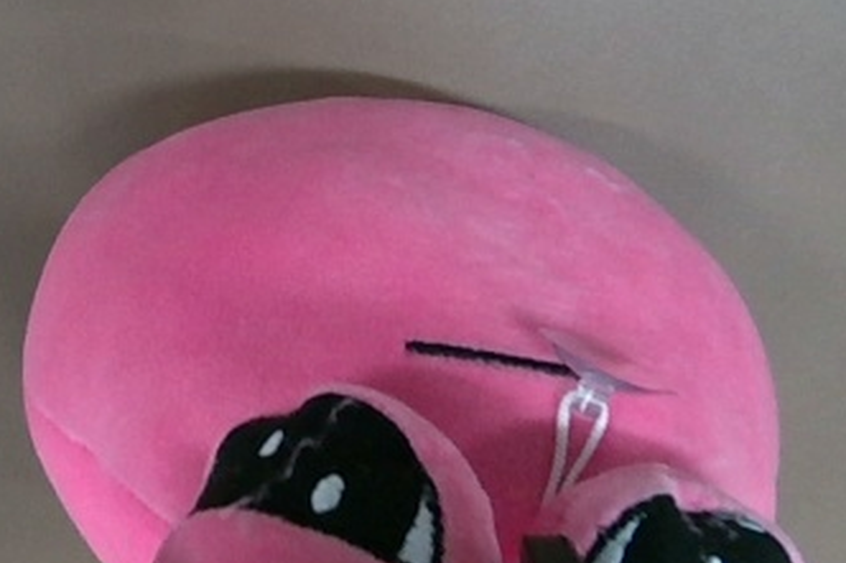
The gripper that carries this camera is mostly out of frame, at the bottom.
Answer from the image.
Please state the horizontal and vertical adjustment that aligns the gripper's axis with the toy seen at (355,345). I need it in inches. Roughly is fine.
1 in right, 1 in up

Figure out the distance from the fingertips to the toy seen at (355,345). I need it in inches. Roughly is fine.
2 in

